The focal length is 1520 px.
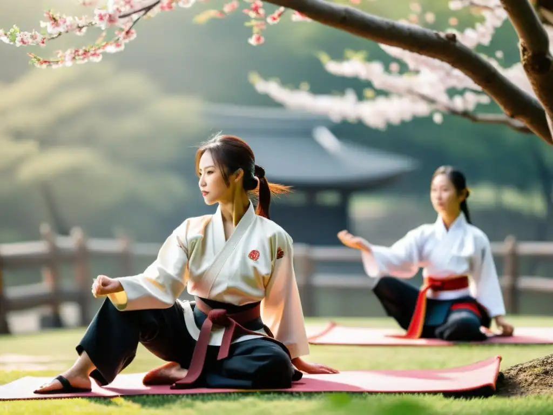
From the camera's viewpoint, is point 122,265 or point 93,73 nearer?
point 122,265

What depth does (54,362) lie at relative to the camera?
418 inches

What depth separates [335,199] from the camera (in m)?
42.5

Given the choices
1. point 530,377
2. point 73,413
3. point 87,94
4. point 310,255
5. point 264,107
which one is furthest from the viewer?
point 264,107

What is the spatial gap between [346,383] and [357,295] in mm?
26863

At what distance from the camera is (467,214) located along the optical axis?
1118 centimetres

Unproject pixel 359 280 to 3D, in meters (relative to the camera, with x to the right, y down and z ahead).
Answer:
(1.30, 1.14, 23.78)

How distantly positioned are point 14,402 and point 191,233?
113 centimetres

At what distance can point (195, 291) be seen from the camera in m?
6.61

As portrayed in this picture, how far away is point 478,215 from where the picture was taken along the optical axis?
4125cm

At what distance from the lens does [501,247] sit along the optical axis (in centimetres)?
1983

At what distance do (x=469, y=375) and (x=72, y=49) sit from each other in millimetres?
2403

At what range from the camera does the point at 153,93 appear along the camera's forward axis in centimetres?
3559

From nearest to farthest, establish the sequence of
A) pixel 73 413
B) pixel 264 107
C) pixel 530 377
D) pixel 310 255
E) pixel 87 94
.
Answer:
pixel 73 413 → pixel 530 377 → pixel 310 255 → pixel 87 94 → pixel 264 107

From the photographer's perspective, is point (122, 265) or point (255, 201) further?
point (122, 265)

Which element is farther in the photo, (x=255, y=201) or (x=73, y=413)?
(x=255, y=201)

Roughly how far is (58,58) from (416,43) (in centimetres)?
183

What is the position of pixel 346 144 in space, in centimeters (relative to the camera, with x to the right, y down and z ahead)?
(169, -152, 3666)

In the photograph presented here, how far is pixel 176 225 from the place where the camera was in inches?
1506

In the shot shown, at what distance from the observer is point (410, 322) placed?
11.1 meters

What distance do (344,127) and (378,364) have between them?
3060 centimetres

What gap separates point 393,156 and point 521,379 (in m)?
28.3

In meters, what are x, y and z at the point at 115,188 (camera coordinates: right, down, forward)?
(-3.76, -0.43, 35.37)
